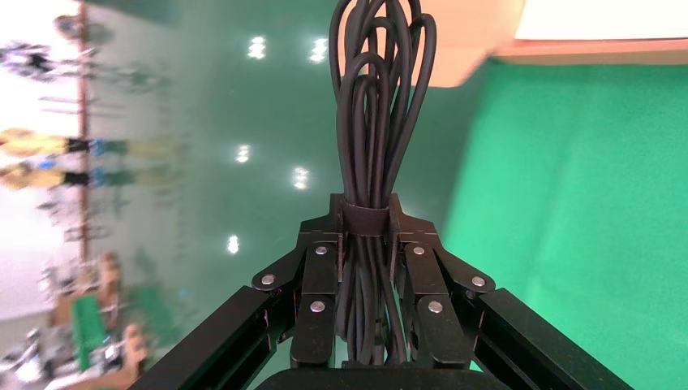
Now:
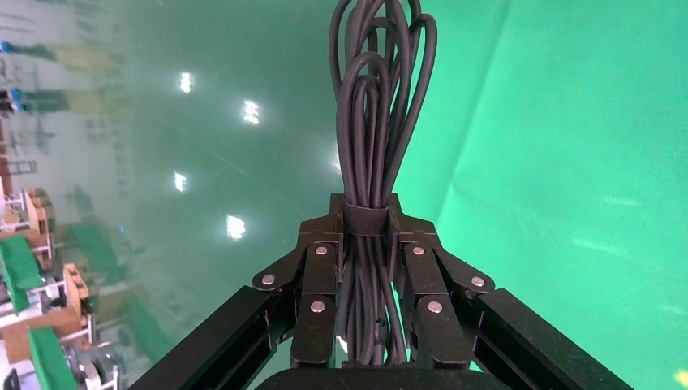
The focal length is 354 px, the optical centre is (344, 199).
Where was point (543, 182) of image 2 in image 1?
[627, 279]
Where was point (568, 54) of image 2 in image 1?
[638, 168]
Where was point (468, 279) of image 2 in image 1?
on the gripper
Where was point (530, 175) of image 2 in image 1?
[612, 272]
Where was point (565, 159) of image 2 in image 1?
[647, 260]
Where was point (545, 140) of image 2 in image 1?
[624, 241]
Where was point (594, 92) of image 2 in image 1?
[669, 202]
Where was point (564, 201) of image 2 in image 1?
[652, 299]
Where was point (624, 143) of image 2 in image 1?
out of view
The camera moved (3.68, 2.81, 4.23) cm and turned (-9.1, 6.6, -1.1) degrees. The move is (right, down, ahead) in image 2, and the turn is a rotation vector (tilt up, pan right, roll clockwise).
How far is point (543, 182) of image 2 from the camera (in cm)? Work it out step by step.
Same point in image 1: (627, 279)
Lens distortion: small
Without the rotation = (627, 279) rotated by (9.1, -6.6, 1.1) degrees = (559, 222)
Parallax in y = 222 − 182 = 40 px
Pixels from centre = 222 − 199 = 23 px
Depth = (focal length × move down − pixels from centre × move ahead) ÷ parallax = (354 × 2.81 − 23 × 4.23) ÷ 40 = (994.74 − 97.29) ÷ 40 = 897.45 ÷ 40 = 22.4 cm
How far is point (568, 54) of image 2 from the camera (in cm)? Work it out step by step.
Same point in image 1: (638, 168)
Lens distortion: small
Without the rotation = (638, 168) rotated by (9.1, -6.6, 1.1) degrees = (582, 120)
Parallax in y = 120 − 54 = 66 px
Pixels from centre = 120 − 199 = -79 px
Depth = (focal length × move down − pixels from centre × move ahead) ÷ parallax = (354 × 2.81 − (-79) × 4.23) ÷ 66 = (994.74 − (-334.17)) ÷ 66 = 1328.91 ÷ 66 = 20.1 cm
